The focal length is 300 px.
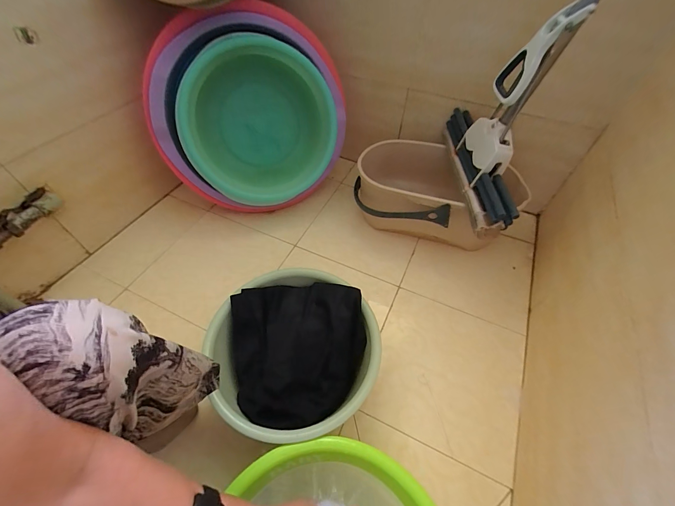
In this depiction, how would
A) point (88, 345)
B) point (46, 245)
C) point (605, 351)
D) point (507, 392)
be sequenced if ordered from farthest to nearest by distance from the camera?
point (46, 245) → point (507, 392) → point (605, 351) → point (88, 345)

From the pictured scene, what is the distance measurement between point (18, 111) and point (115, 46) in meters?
0.231

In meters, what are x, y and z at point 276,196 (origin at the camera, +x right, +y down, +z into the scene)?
(-0.164, -0.150, 0.800)

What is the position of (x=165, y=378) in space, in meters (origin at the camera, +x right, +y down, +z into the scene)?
(-0.215, 0.157, 0.376)

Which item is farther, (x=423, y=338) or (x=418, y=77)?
(x=418, y=77)

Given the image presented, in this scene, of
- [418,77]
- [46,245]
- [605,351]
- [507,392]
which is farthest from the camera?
[418,77]

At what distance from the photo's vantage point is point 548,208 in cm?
87.4

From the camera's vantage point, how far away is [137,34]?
24.95 inches

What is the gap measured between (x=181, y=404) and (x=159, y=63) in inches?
28.16

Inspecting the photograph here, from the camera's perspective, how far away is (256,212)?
868 millimetres

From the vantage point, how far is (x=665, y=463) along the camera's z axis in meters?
0.288

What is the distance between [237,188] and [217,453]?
0.579m

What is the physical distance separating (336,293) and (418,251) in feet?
1.106

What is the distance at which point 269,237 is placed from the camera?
2.731ft

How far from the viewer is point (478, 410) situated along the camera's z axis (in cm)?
57.8

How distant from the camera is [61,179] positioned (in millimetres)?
658

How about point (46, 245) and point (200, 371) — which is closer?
point (200, 371)

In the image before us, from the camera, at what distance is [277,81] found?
2.394 feet

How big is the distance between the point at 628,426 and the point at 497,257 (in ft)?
1.655

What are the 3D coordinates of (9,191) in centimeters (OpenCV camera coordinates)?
(-64.0, -12.1, 58.7)

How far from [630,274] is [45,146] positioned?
1.072 meters

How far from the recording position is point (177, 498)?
27.5 centimetres

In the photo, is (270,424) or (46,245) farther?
(46,245)
